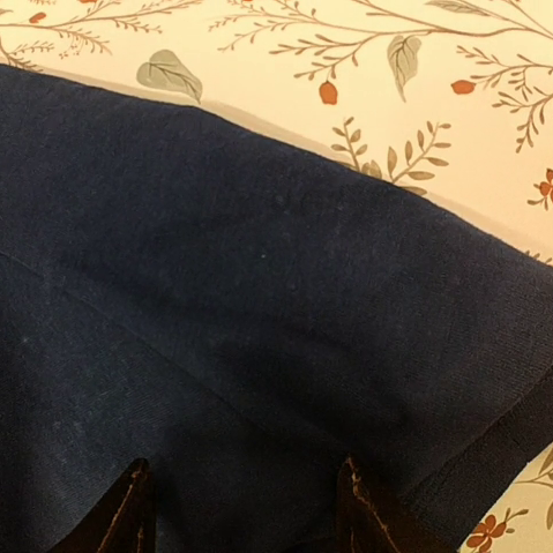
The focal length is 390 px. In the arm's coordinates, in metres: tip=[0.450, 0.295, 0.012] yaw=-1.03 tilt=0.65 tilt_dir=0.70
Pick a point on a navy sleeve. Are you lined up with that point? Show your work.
Navy sleeve: at (215, 289)
Spot straight below the gripper: (245, 474)
Error right in the image ≈ -0.006 m
Error up in the image ≈ 0.049 m
Image right, in the arm's axes = (cos(yaw), sin(yaw)) = (cos(-1.03), sin(-1.03)) = (0.515, -0.857)
Image up, in the arm's axes = (-sin(yaw), cos(yaw)) = (0.857, 0.515)
Move = error right × image right + error up × image up = -0.006 × (0.515, -0.857) + 0.049 × (0.857, 0.515) = (0.039, 0.030) m
Goal = tip + move = (0.450, 0.295) + (0.039, 0.030) = (0.489, 0.325) m
Distance to move = √(0.039² + 0.030²) = 0.049 m
Lined up (within 0.02 m)? 0.049 ≥ 0.02, so no
